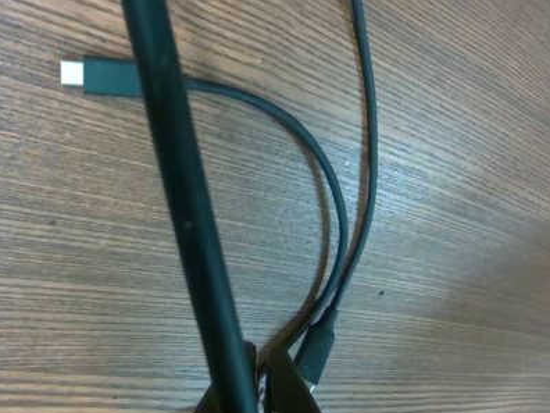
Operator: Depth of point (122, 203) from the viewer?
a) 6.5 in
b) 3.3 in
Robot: a
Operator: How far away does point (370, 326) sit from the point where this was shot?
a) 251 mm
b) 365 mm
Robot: a
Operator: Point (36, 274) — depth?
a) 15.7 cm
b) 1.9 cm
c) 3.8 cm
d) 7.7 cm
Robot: a
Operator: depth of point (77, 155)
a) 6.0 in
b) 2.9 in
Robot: a
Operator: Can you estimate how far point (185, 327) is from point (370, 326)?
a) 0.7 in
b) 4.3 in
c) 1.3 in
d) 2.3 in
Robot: b
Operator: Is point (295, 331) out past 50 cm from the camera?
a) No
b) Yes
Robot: a
